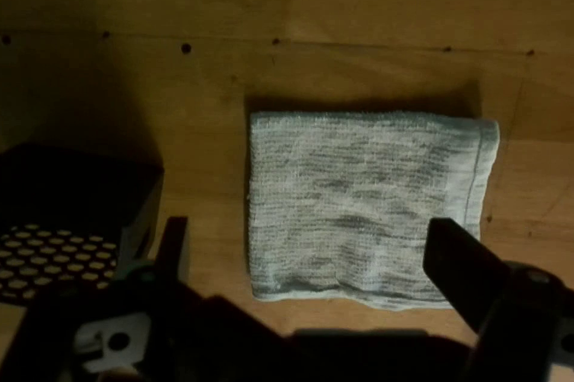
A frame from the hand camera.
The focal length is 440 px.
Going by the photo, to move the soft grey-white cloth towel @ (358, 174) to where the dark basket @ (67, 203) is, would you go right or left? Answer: left
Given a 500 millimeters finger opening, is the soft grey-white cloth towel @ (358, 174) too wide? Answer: no
